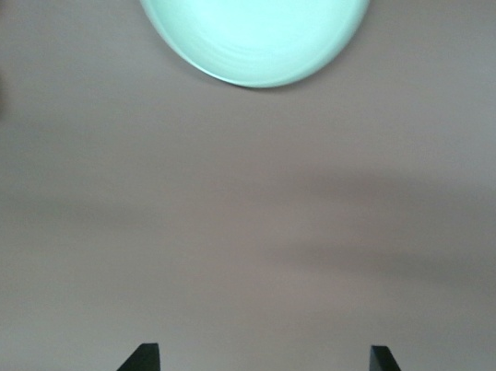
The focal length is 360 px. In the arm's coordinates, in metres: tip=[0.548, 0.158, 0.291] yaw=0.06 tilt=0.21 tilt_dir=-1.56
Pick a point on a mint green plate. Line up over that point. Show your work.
Mint green plate: pixel (251, 43)
Going straight down, the gripper lands at: (282, 196)
Error right in the image ≈ -0.029 m
Error up in the image ≈ 0.169 m
Image right, in the arm's axes = (cos(yaw), sin(yaw)) = (cos(0.06), sin(0.06)) = (0.998, 0.060)
Image up, in the arm's axes = (-sin(yaw), cos(yaw)) = (-0.060, 0.998)
Move = error right · image right + error up · image up = -0.029 · (0.998, 0.060) + 0.169 · (-0.060, 0.998) = (-0.039, 0.167) m
Goal = tip + move = (0.548, 0.158) + (-0.039, 0.167) = (0.509, 0.325) m
Length of the move = √((-0.039)² + 0.167²) = 0.171 m
Lined up before the move (within 0.02 m)? 0.171 ≥ 0.02, so no
